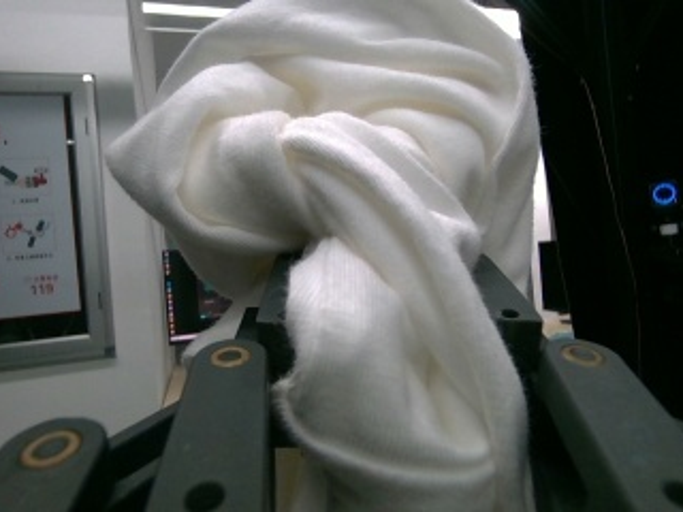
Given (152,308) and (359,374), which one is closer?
(359,374)

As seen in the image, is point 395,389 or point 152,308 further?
point 152,308

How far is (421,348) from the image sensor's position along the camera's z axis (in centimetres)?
8.2

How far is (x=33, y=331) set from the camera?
3.903 feet

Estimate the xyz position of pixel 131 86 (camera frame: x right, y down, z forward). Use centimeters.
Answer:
(-61.9, -50.0, 133.4)

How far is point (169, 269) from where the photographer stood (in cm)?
130.5

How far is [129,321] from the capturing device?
1274 millimetres

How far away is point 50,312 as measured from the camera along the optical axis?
1207mm

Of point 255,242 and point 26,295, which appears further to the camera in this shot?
point 26,295

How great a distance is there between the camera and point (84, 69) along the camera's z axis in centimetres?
129.0

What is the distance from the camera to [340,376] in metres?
0.08

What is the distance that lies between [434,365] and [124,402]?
138.5cm

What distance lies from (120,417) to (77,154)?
2.430 feet

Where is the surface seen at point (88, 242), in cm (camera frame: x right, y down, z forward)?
(-70.0, -3.8, 125.2)

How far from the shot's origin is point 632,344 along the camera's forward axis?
1449 mm

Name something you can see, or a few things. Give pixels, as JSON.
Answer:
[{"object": "fabric", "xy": [378, 321]}]

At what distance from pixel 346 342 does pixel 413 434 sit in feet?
0.06

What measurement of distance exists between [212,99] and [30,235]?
4.469 feet
